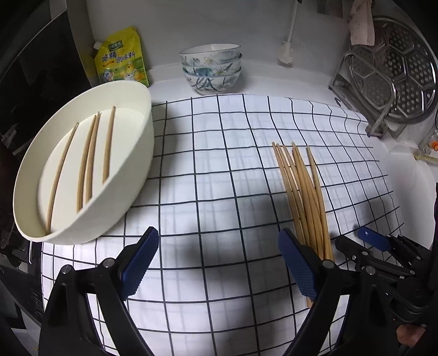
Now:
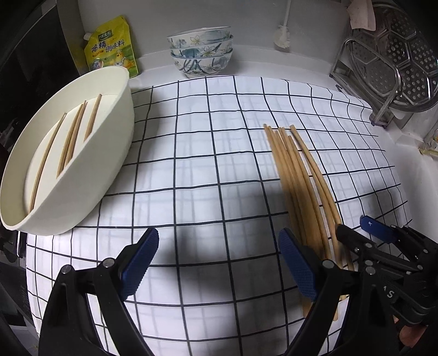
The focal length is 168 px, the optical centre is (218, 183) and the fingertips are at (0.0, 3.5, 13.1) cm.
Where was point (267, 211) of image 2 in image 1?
[276, 220]
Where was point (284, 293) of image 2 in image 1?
[291, 287]
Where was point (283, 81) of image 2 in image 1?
[287, 99]
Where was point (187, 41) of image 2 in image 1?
[201, 60]
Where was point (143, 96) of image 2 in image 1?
[158, 111]
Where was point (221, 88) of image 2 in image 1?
[231, 106]
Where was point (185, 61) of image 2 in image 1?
[198, 79]
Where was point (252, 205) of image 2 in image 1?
[263, 215]
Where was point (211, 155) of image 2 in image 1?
[227, 171]
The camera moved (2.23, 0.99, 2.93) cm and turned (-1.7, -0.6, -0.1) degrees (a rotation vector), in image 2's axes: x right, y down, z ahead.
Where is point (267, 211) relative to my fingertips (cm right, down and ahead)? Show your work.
In image 1: (276, 220)
Lens distortion: too large to triangulate
Estimated depth ≈ 16.3 cm
Right of the camera ≈ 4.9 cm
Down from the camera ≈ 2.8 cm
From the fingertips = (right, down, depth) − fingertips = (4.9, 2.8, 16.3) − (0.0, 3.5, 13.1) = (4.9, -0.7, 3.2) cm
Between the fingers? no
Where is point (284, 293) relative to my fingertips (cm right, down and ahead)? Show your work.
In image 1: (291, 287)
Lens distortion: too large to triangulate
Estimated depth ≈ 12.5 cm
Right of the camera ≈ 6.2 cm
Down from the camera ≈ 10.4 cm
From the fingertips = (right, down, depth) − fingertips = (6.2, 10.4, 12.5) − (0.0, 3.5, 13.1) = (6.2, 6.9, -0.6) cm
Between the fingers? no
